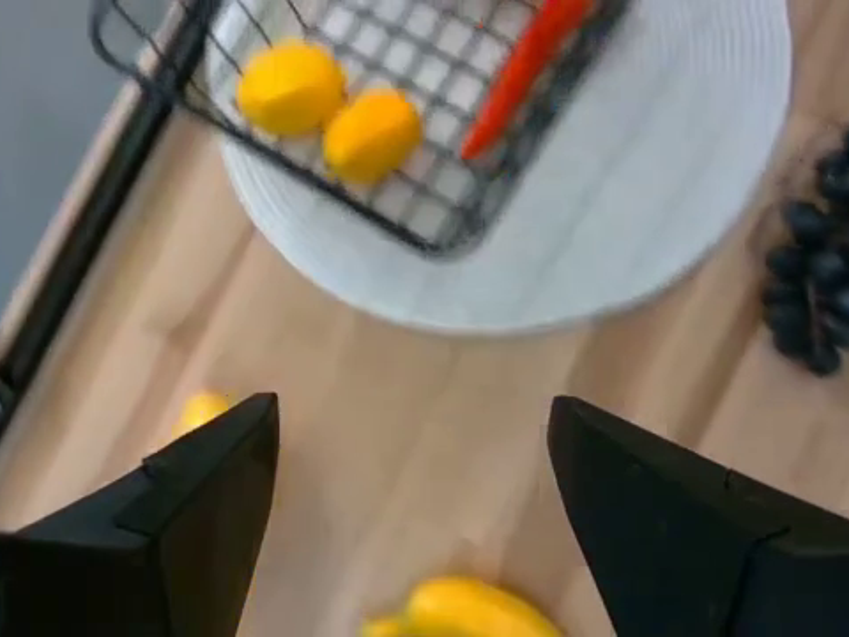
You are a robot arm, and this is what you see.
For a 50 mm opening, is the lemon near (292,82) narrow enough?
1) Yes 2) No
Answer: 2
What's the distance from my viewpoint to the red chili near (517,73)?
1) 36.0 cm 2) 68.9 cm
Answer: 1
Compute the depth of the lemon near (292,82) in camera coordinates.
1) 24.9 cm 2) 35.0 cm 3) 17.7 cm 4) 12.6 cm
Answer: 2
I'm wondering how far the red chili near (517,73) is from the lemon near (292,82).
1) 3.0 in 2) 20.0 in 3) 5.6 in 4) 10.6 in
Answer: 3
